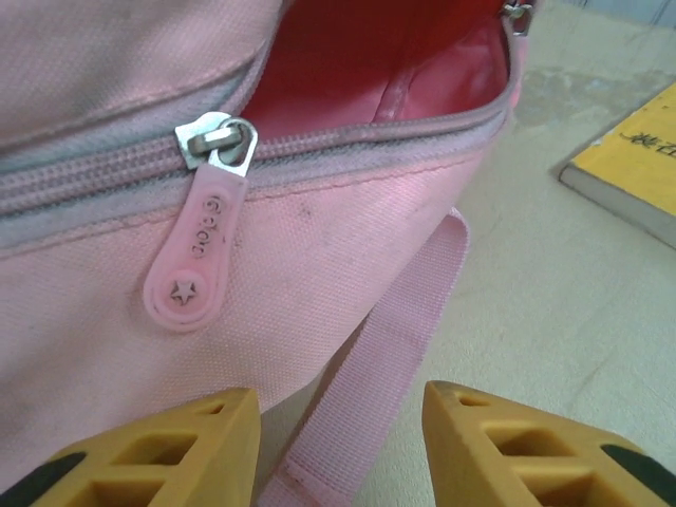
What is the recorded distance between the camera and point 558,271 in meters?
0.194

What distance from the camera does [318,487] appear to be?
0.134 metres

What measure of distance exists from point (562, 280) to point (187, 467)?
0.184 meters

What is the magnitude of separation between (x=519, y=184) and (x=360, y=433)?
0.547ft

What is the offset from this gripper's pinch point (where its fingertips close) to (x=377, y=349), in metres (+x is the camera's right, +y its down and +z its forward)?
(0.017, 0.005, 0.070)

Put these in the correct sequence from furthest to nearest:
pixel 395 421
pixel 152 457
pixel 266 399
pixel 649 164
pixel 649 164, pixel 395 421, pixel 266 399, pixel 152 457

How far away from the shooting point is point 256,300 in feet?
0.274

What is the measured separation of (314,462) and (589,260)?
0.523 ft

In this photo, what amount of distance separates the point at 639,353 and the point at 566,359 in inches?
1.25

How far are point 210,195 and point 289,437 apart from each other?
10.5 cm

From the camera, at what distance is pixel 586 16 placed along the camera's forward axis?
1.289 feet

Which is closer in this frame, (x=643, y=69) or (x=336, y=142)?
(x=336, y=142)

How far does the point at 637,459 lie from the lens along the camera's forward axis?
5.9 centimetres

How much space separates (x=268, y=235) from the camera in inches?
3.13

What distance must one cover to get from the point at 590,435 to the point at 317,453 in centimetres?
9.6

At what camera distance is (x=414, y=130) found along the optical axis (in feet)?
0.276

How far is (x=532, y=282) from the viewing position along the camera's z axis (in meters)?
0.190

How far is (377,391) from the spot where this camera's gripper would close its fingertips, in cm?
6.5

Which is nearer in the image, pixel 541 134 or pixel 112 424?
pixel 112 424

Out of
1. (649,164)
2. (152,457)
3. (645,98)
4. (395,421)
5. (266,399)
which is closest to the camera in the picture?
(152,457)

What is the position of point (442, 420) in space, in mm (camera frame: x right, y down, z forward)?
(21, 32, 78)

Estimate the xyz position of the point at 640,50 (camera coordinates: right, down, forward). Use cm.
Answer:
(26.3, -17.2, 34.9)

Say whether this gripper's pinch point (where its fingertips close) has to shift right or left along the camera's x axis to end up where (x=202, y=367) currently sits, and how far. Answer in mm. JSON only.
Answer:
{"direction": "left", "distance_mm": 29}

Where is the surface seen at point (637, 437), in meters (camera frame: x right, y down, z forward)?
(0.109, 0.067, 0.147)

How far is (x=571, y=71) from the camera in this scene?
32.2 cm

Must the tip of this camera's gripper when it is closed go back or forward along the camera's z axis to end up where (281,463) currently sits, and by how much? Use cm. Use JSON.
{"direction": "forward", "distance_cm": 4.5}

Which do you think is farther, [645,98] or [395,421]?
[645,98]
